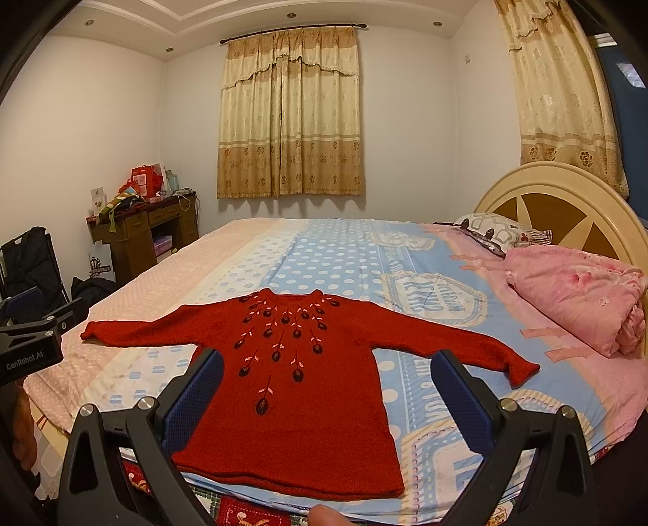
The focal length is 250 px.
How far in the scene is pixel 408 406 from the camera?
13.49 inches

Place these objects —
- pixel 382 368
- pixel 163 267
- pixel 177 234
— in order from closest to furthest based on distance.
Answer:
pixel 382 368 < pixel 163 267 < pixel 177 234

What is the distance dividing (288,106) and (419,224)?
5.656 ft

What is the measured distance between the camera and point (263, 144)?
2184mm

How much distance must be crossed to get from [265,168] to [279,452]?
97.87 inches

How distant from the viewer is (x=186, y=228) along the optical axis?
236.5cm

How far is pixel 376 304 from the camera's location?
65.0cm

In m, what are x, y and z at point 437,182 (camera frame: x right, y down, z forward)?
(1.120, -0.979, 2.229)

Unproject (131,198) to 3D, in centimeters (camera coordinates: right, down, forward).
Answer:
(-162.0, -66.4, 150.5)

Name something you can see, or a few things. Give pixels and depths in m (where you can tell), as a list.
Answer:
- patterned pillow (498, 233): 1.030 m
- folded pink quilt (583, 295)
- dotted bedsheet (336, 259): 0.965 m
- rounded headboard (567, 202)
- red sweater (292, 389): 0.391 m

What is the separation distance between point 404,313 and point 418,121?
227.3cm

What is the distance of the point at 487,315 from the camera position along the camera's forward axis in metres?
0.580

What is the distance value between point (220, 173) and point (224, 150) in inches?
10.18

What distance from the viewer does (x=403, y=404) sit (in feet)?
1.143

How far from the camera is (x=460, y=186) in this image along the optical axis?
6.758ft

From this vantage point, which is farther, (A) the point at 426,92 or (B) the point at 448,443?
(A) the point at 426,92

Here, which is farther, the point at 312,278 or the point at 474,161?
the point at 474,161

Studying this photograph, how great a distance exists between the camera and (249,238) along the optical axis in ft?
4.048
